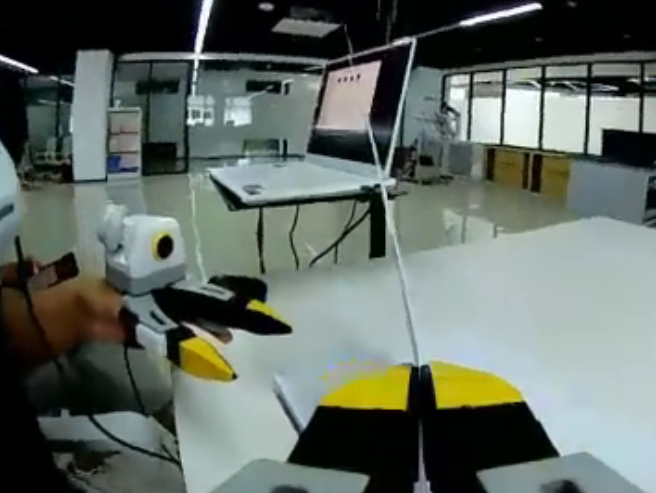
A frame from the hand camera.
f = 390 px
measured distance the surface at (191,449) to the surface at (632,63) ... 6199 millimetres.
depth to the surface at (506,334) ... 433 millimetres.
real distance the surface at (556,71) to the surface at (265,406) ... 5948 millimetres.
camera depth of the surface at (586,113) ... 4485 millimetres.
the surface at (632,63) distance from lens ... 3809 millimetres.
distance camera to the surface at (191,449) ... 282 millimetres.
